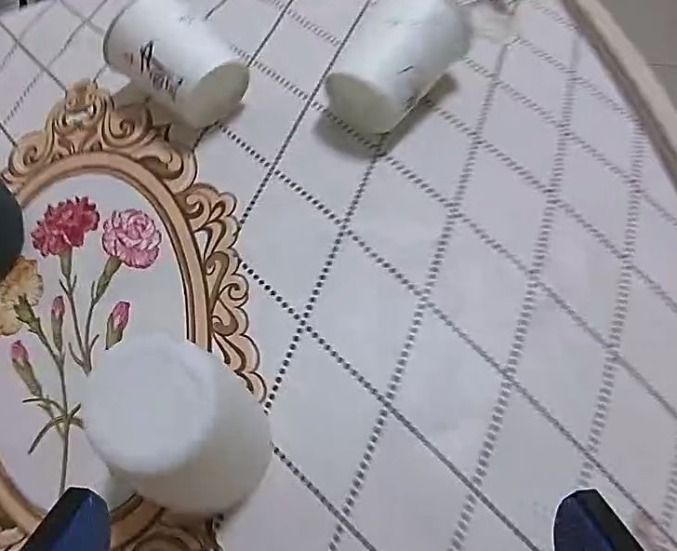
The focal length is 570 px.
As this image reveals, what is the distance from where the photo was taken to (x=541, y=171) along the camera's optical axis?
0.366 m

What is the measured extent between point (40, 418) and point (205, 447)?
0.151 m

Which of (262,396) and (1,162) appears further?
(1,162)

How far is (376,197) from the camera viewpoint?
1.167 ft

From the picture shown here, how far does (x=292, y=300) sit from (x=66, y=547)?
0.776 ft

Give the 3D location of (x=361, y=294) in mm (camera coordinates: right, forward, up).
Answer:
(13, 327, -11)

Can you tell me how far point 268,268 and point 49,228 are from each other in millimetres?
157

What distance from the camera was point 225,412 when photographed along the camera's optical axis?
0.217 metres

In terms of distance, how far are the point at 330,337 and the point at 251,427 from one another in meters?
0.080

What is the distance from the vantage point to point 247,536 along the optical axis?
26.6 centimetres

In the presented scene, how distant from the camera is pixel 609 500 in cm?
27.0

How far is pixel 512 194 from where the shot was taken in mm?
357

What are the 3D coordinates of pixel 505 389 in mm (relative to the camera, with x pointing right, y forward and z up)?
(91, 300, -61)

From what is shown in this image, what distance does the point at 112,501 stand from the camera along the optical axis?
0.896 feet

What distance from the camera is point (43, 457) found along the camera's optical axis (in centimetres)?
28.3

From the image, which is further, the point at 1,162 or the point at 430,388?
the point at 1,162

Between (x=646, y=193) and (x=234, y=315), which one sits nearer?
(x=234, y=315)

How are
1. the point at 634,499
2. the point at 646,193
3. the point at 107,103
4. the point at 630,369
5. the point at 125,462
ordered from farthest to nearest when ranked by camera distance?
1. the point at 107,103
2. the point at 646,193
3. the point at 630,369
4. the point at 634,499
5. the point at 125,462

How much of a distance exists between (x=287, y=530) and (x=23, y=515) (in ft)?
0.503

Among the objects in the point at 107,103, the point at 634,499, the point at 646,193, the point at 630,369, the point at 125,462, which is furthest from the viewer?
the point at 107,103

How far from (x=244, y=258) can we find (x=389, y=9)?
0.613ft

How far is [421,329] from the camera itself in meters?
0.316

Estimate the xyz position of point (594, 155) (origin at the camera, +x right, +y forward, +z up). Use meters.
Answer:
(0.181, 0.373, 0.088)
